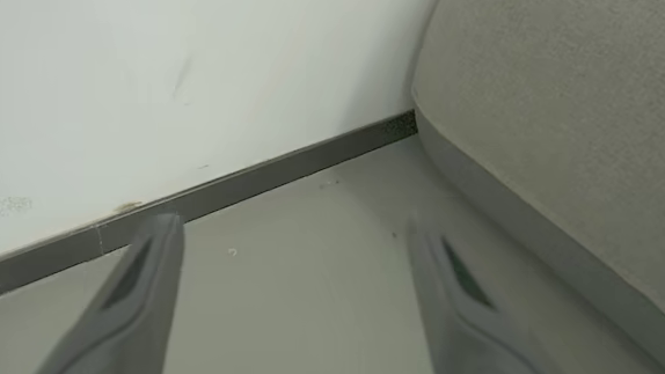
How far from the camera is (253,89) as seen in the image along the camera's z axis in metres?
0.550

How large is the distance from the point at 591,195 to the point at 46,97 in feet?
1.483

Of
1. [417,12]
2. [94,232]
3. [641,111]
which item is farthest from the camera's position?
[417,12]

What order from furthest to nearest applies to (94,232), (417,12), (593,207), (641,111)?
(417,12) → (94,232) → (593,207) → (641,111)

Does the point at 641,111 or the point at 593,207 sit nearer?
the point at 641,111

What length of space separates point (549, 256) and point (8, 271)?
0.518 m

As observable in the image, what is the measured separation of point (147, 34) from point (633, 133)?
1.269 feet

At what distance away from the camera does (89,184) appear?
1.666 ft

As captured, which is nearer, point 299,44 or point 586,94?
point 586,94

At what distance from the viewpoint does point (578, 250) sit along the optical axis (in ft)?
1.732

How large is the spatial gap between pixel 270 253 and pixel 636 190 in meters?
0.344

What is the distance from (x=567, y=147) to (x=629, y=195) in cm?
6.2

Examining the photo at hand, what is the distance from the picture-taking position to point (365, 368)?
525mm

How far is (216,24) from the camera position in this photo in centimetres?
47.3

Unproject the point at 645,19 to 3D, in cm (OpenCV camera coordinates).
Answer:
(23.0, -12.3, 41.5)

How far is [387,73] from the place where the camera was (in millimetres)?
659

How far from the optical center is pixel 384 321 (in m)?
0.561

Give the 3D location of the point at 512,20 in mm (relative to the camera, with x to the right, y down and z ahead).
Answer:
(158, -146, 495)

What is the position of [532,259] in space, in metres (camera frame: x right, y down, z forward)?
(0.220, 0.080, 0.638)

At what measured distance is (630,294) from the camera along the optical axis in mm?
502

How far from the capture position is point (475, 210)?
2.239ft

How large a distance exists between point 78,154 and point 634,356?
0.557 meters
